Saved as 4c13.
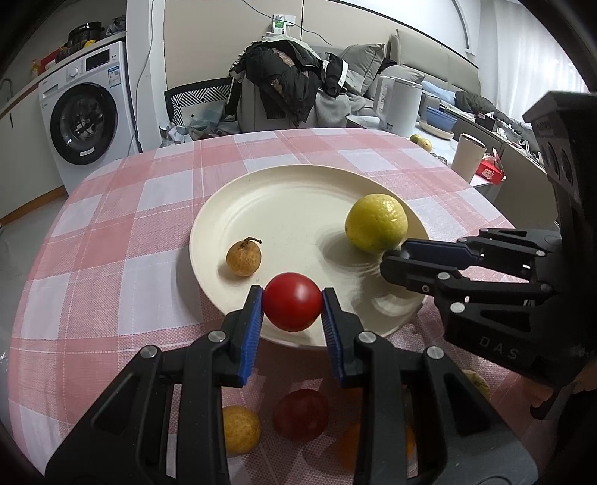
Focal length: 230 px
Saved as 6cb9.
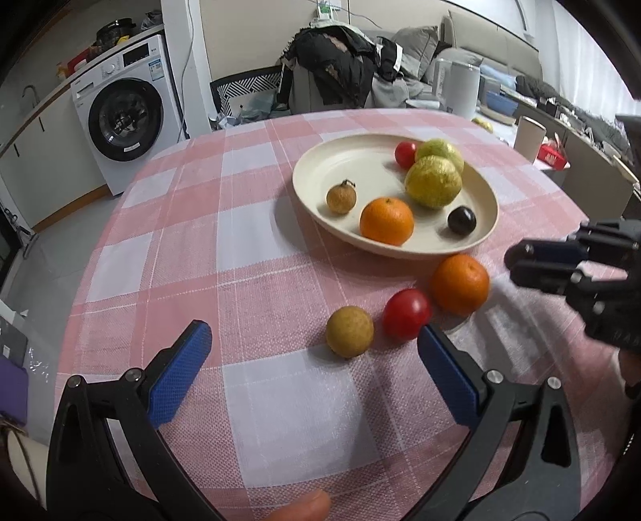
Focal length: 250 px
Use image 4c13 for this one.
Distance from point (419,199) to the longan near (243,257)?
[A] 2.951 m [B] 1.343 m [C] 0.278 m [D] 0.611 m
C
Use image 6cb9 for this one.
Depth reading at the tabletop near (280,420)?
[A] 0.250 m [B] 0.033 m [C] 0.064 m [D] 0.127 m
D
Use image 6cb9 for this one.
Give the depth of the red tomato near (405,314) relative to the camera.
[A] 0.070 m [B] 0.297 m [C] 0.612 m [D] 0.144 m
D
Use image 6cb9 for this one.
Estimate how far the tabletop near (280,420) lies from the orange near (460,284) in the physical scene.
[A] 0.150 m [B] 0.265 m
A
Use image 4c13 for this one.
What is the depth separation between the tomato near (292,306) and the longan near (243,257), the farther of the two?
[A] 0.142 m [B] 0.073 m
B
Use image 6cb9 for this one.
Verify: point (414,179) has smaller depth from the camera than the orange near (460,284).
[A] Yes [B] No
B
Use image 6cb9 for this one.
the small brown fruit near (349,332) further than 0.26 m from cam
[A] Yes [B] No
B
